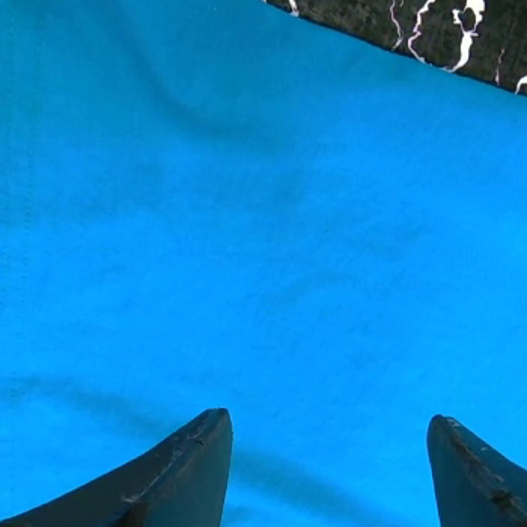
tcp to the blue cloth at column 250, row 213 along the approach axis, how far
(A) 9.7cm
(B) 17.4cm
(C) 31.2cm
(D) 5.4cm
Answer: (A) 9.7cm
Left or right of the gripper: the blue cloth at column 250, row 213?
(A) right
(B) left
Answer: (B) left
